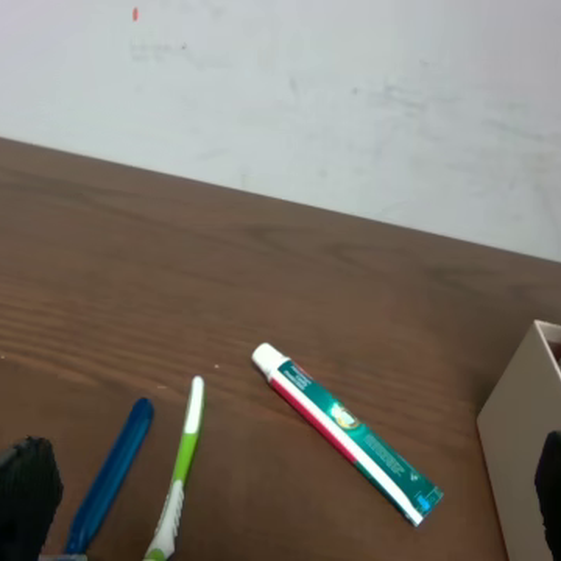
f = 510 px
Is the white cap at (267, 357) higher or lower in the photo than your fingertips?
Higher.
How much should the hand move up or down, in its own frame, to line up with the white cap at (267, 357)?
Down 4.9 inches.
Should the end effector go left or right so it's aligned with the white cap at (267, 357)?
Left.
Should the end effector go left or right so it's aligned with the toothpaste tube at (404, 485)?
Right.
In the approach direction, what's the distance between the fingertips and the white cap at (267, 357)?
~8.4 inches.
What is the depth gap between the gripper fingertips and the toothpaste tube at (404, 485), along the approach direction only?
~5.3 inches.
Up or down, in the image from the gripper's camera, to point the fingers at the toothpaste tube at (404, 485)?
Down.
